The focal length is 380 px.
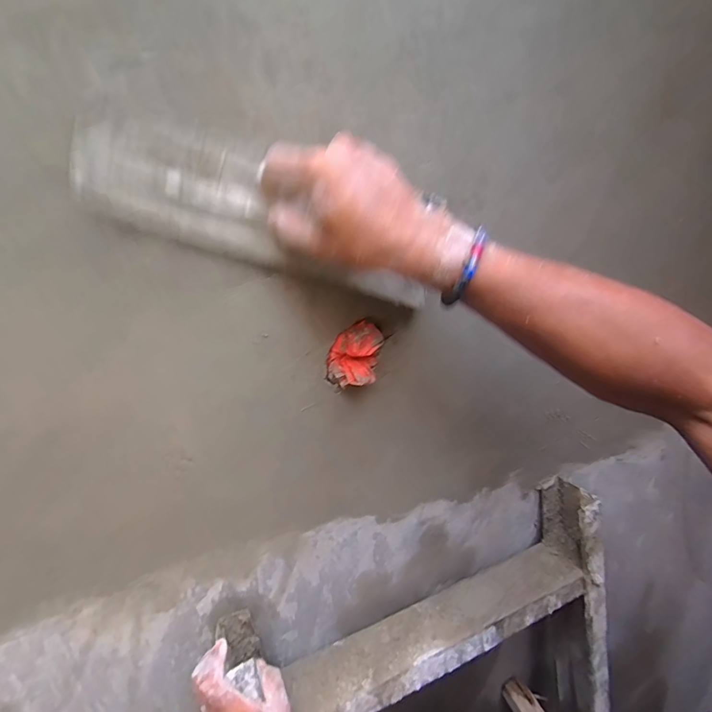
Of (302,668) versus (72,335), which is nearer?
(72,335)

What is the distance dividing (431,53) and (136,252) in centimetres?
30.6

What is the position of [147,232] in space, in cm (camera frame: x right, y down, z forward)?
(-16.1, -9.6, 29.4)

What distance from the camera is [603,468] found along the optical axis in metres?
0.644

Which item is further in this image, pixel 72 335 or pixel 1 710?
pixel 1 710

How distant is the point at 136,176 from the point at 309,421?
0.262 metres

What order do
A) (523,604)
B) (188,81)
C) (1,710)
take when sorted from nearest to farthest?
(188,81) → (1,710) → (523,604)

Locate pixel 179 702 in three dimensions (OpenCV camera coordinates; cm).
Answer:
(-21.6, 42.4, 46.6)

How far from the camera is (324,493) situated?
0.445 metres

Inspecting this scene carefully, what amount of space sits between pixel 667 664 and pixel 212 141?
1.731 metres

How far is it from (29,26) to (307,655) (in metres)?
0.675

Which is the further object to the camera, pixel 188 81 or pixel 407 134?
pixel 407 134

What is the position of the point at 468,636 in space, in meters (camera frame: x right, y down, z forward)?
(0.141, 0.354, 0.480)

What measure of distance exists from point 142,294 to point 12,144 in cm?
12.2

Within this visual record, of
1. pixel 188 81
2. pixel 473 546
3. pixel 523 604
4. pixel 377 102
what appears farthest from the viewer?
pixel 473 546

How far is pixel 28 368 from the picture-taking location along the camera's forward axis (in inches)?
11.89

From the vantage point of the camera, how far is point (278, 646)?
1.620 feet

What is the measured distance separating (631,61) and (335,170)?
1.789 ft

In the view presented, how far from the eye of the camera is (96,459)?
13.46 inches

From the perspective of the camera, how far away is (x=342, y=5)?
0.301 meters

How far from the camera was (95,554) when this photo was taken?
0.369 meters

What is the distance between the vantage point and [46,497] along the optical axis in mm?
337

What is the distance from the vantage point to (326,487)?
444 mm
